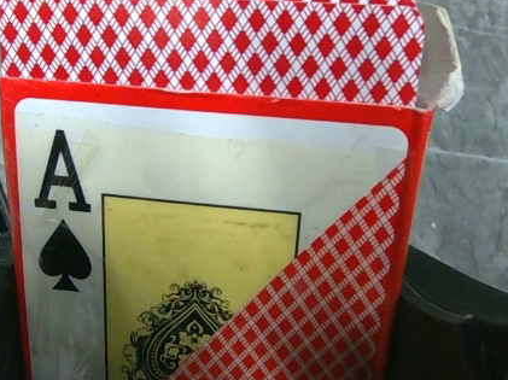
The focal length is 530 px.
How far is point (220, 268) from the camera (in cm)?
8.2
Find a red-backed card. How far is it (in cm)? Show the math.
Location: (216, 144)
Opposite edges: (11, 203), (413, 203)
Size in pixels = 413 − 11 = 402 px
Actual size ≈ 6.3 cm
Distance = focal length × actual size / size in pixels = 530 × 6.3 / 402 = 8.3 cm
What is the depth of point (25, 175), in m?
0.083
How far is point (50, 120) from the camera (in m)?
0.080
